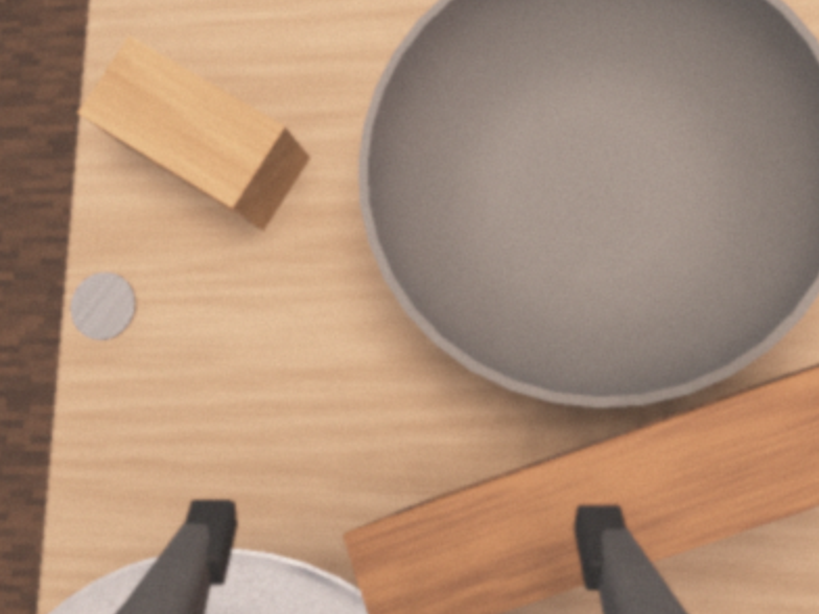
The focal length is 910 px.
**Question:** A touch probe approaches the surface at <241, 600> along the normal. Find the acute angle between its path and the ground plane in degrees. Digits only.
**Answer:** 49

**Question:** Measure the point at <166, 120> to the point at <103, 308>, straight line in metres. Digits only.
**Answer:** 0.077

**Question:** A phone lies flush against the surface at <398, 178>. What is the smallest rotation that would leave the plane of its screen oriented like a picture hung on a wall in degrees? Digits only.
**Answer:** 29

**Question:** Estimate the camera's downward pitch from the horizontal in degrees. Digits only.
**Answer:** 78

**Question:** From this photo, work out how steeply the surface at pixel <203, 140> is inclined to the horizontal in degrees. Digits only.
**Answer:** 0

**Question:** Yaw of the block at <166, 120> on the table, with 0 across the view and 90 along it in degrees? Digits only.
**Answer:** 32

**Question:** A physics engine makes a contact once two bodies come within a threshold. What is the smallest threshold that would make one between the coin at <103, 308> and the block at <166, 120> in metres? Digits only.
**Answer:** 0.043

